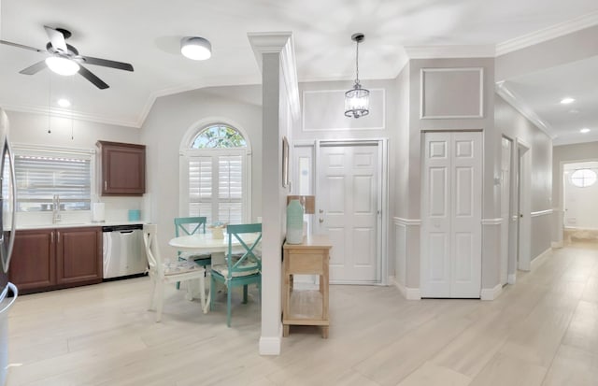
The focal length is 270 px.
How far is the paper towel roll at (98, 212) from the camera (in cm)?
429.9
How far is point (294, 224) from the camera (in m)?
2.451
